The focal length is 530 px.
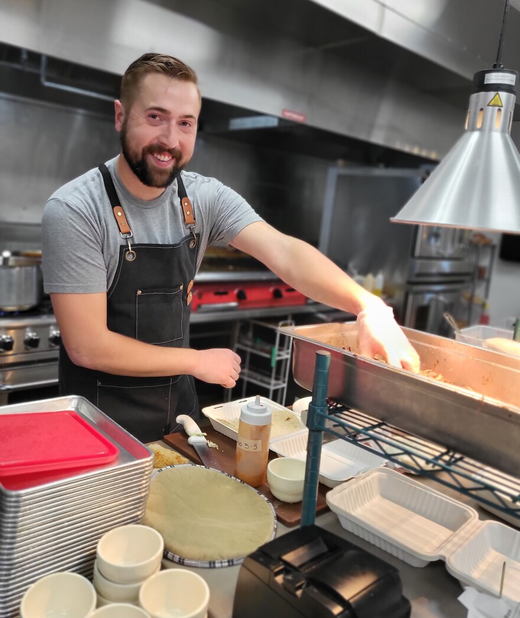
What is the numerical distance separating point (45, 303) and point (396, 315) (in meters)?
2.62

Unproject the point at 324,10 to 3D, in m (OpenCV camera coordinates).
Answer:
(0.33, -1.53, 2.70)

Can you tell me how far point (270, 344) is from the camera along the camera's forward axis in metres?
3.37

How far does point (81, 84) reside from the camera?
2.81 metres

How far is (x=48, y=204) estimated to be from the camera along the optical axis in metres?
1.51

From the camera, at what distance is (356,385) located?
1022mm

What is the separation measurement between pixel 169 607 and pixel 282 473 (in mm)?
471

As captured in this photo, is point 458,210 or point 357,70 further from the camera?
point 357,70

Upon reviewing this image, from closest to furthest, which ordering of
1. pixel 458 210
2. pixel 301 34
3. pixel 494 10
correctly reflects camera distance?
pixel 458 210
pixel 494 10
pixel 301 34

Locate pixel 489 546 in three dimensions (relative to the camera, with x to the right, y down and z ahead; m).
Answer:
(0.49, 0.50, 1.12)

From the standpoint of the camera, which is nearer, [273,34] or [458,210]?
[458,210]

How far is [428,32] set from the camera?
9.88 feet

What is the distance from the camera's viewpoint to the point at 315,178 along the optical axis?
15.5ft

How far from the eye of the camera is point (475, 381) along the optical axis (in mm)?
1275

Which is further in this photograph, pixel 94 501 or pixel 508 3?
pixel 508 3

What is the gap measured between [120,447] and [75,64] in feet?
7.13

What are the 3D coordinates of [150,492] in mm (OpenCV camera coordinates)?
(-235, 396, 1134)

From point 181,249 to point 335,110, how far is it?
238 cm

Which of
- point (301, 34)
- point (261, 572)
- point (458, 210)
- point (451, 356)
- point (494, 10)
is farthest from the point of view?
point (301, 34)

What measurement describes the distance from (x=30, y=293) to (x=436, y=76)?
3089mm

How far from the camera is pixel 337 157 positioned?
15.3 feet

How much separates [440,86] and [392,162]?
943 millimetres

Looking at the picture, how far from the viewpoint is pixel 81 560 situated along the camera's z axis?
2.90 ft
